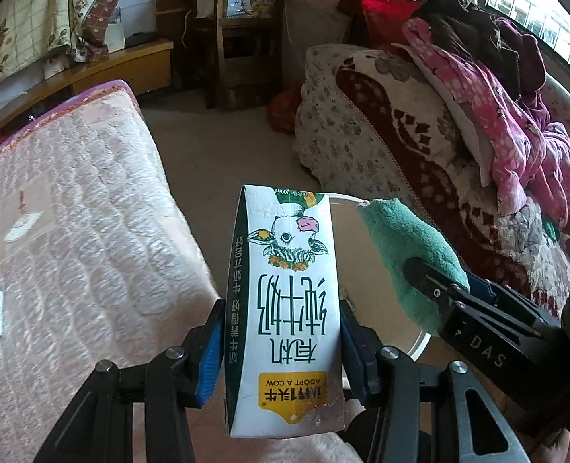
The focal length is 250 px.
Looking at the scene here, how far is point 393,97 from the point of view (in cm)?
46.0

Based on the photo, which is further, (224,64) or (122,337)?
(224,64)

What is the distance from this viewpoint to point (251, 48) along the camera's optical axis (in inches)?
41.65

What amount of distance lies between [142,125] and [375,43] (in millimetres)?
758

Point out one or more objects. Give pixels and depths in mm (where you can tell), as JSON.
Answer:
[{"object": "quilted pink bed", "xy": [70, 224], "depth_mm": 175}, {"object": "wooden chair", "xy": [239, 27]}, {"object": "towel", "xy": [407, 253], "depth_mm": 156}]

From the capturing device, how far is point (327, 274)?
0.10 m

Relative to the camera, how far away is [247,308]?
0.09 meters

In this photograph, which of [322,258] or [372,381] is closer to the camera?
[372,381]

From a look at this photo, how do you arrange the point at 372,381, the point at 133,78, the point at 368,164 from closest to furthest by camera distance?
the point at 372,381 → the point at 368,164 → the point at 133,78

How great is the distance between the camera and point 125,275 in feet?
0.52

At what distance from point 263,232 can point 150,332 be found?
110 millimetres

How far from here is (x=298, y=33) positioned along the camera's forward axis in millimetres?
1031

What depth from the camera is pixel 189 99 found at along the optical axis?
124.1cm

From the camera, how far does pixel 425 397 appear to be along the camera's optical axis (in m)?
0.06

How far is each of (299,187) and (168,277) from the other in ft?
2.52

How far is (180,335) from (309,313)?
0.10m

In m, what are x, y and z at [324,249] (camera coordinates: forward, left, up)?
(0.110, -0.018, -0.008)

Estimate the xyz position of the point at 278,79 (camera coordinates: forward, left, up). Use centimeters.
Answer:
(118.4, 2.9, 84.7)
